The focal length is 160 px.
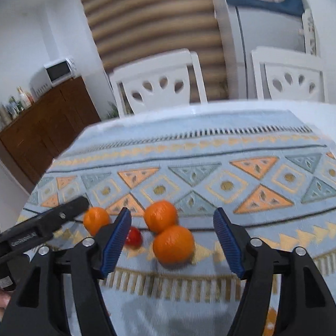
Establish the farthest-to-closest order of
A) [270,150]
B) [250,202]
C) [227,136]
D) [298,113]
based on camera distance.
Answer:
[298,113], [227,136], [270,150], [250,202]

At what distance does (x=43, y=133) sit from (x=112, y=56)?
3.470 feet

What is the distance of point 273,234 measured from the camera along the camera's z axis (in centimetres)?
15.2

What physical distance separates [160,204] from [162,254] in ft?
0.20

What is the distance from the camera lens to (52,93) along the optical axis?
1.07m

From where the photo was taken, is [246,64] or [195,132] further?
[246,64]

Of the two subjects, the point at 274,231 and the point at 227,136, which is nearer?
the point at 274,231

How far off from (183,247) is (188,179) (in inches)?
4.62

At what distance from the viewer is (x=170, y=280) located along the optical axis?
14.9 cm

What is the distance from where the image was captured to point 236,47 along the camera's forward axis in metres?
0.72

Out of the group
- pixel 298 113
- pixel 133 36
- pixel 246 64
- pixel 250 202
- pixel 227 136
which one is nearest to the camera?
pixel 250 202

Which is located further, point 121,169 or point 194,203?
point 121,169

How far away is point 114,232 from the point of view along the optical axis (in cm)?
8.4

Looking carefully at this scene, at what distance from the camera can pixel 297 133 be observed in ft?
0.83

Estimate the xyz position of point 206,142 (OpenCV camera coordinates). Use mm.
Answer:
(71, -47, 292)

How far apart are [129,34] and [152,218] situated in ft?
5.83

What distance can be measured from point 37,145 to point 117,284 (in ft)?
4.28

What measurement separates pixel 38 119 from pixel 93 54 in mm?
971

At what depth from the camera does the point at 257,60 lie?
408 mm

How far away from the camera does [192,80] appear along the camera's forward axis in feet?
1.95

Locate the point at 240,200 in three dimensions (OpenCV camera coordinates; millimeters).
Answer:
(96, 43, 197)

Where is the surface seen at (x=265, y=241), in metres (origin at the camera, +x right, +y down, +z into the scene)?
(0.112, 0.084, 0.150)

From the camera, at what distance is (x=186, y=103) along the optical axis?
0.59 metres
